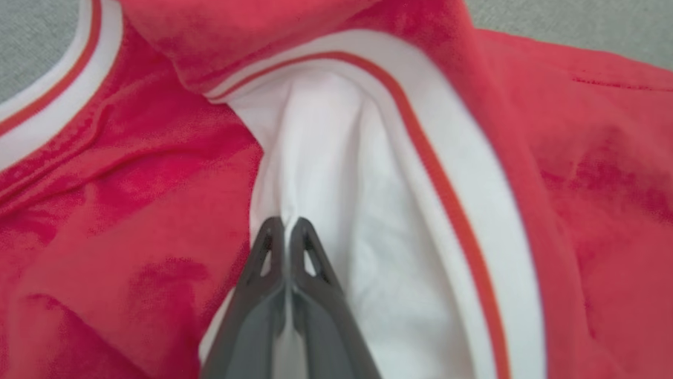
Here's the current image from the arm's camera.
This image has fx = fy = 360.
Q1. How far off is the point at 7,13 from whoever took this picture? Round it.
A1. The point at 7,13 sits about 5 in away.

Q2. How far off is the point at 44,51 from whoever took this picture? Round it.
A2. The point at 44,51 sits about 5 in away.

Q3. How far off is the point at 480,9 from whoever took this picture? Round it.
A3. The point at 480,9 sits about 7 in away.

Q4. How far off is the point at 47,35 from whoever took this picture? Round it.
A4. The point at 47,35 sits about 5 in away.

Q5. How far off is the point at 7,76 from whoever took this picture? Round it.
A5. The point at 7,76 sits about 5 in away.

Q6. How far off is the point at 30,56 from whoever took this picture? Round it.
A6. The point at 30,56 sits about 5 in away.

